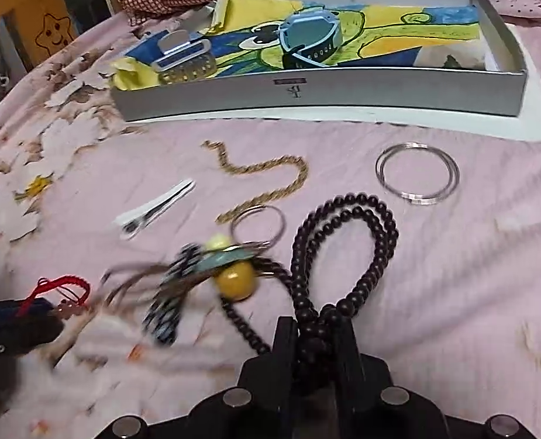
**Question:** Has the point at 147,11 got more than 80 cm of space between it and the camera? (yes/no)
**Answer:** No.

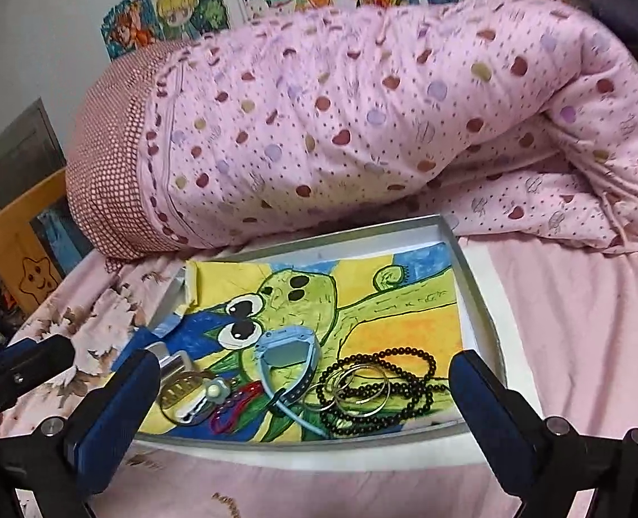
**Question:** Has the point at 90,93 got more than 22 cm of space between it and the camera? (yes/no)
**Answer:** Yes.

